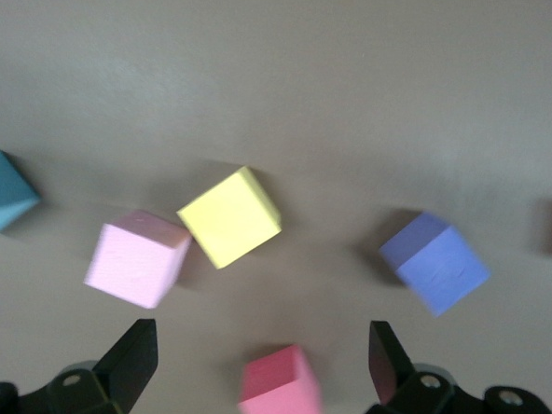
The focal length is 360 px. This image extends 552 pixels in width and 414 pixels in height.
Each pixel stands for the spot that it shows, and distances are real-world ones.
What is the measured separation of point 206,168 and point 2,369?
32.3cm

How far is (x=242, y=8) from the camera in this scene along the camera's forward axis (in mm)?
324

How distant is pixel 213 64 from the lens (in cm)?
33.4

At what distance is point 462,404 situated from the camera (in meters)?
0.100

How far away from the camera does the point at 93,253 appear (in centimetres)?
37.5

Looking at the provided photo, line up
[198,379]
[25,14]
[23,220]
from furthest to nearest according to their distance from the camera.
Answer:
[198,379] → [23,220] → [25,14]

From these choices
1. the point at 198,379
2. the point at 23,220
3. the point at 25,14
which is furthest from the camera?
the point at 198,379

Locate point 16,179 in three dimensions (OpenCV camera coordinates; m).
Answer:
(-0.249, -0.026, 0.350)

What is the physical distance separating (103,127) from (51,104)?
52 mm

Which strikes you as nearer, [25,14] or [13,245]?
[25,14]

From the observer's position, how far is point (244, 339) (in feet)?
1.285

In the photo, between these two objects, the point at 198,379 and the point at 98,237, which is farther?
the point at 198,379

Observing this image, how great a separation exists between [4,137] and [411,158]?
1.296ft

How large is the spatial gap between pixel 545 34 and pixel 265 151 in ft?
0.920

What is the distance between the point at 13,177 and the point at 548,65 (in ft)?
1.694

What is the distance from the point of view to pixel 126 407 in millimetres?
123

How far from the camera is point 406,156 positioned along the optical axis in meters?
0.348

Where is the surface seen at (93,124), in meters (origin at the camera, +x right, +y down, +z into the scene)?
(-0.174, -0.079, 0.348)

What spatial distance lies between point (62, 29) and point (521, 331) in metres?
0.552

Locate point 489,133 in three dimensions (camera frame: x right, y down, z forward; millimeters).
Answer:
(208, -71, 342)

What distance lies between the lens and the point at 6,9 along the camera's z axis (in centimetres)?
32.8

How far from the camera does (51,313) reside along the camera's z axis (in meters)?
0.391
